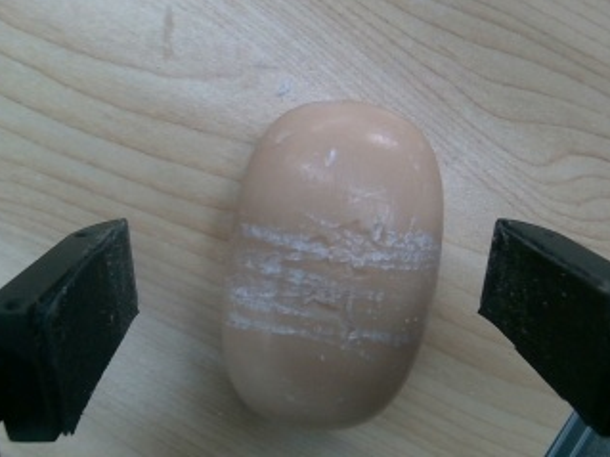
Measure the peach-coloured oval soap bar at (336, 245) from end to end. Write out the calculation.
Actual size ≈ 8.8 cm
Endpoints: (306, 426), (360, 103)
Size in the image = sqrt((360 - 306)^2 + (426 - 103)^2) = 327 px
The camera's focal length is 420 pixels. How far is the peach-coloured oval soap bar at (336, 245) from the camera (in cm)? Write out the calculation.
Depth = focal length * actual size / size in the image = 420 * 8.8 / 327 = 11.3 cm
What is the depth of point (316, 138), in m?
0.107
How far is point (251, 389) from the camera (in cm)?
11.3
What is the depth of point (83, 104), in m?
0.124
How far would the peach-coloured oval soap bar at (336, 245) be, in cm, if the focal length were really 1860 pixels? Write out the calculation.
Depth = focal length * actual size / size in the image = 1860 * 8.8 / 327 = 50.1 cm
